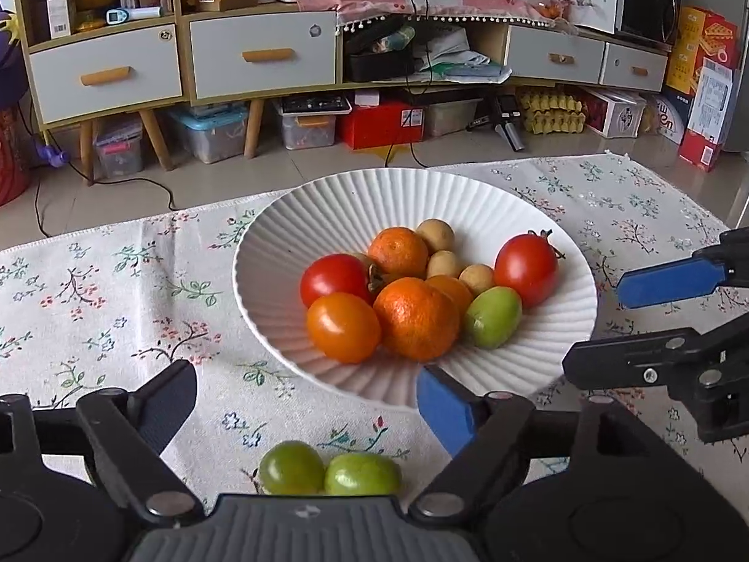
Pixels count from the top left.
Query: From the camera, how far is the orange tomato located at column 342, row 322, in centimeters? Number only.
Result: 20.1
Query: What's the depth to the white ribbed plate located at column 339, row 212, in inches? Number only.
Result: 12.4
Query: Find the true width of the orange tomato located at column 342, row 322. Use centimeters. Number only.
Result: 3.5
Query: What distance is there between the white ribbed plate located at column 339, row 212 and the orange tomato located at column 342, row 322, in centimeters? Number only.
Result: 13.0
